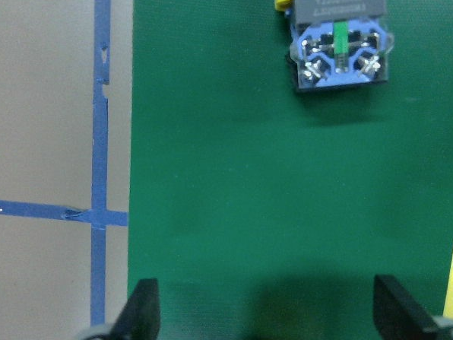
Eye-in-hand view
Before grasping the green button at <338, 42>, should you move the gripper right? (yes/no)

yes

